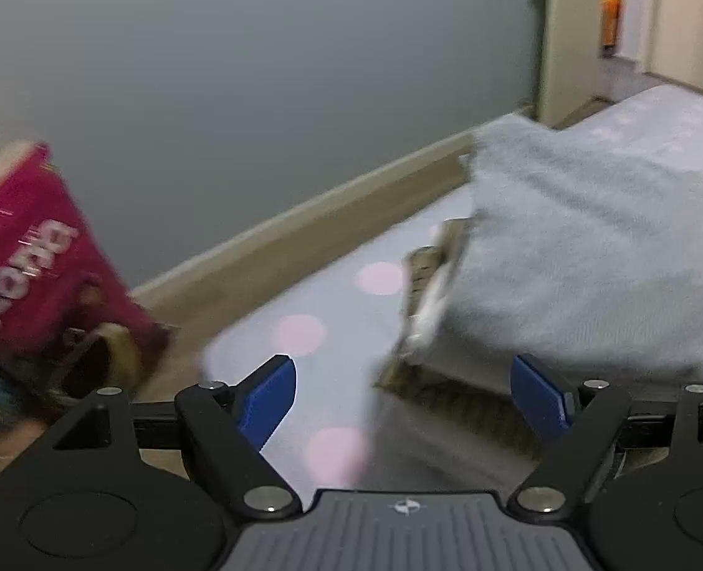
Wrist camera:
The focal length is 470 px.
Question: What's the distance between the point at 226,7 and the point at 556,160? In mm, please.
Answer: 1101 millimeters

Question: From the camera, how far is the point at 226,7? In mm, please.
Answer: 1036 millimeters

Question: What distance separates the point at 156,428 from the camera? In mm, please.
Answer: 88 millimeters

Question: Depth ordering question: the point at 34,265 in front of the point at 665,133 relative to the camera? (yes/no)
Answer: Yes

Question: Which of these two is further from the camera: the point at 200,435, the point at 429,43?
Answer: The point at 429,43

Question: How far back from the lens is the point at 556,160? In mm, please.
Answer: 279 millimeters

